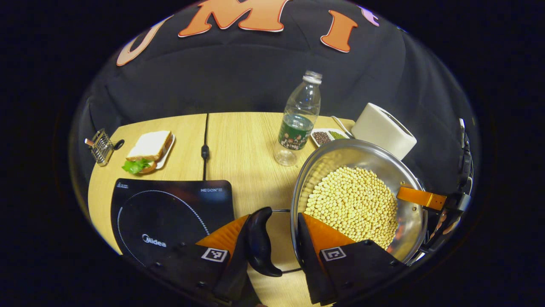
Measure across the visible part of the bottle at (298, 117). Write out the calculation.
Actual size: about 6.0 cm
Opposite edges: (283, 113), (314, 123)
Size in pixels = sqrt((314 - 283)^2 + (123 - 113)^2) = 33 px
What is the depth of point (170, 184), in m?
0.180
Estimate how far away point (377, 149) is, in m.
0.203
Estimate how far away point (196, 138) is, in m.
0.342
